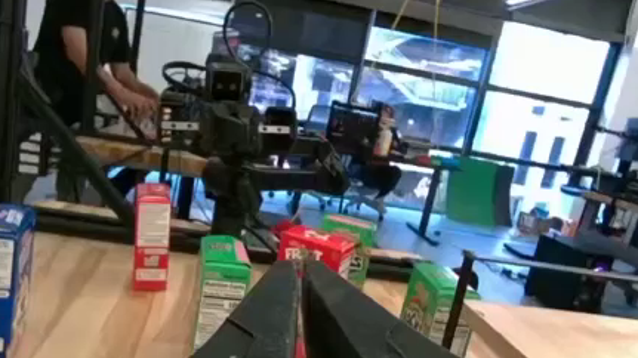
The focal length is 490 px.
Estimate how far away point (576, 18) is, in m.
4.508
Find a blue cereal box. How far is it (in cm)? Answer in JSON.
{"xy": [0, 234], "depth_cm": 38.1}
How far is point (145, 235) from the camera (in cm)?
58.2
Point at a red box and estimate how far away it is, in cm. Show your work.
Pixel: (151, 241)
Edges: (151, 290), (153, 184)
Size in pixels = √((153 - 151)² + (290 - 184)²) = 106 px
Physical size ≈ 13.1 cm
Depth = focal length × physical size / size in pixels = 490 × 13.1 / 106 = 60.6 cm
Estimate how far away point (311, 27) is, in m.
4.302
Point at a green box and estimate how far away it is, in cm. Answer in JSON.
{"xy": [224, 256], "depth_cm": 41.7}
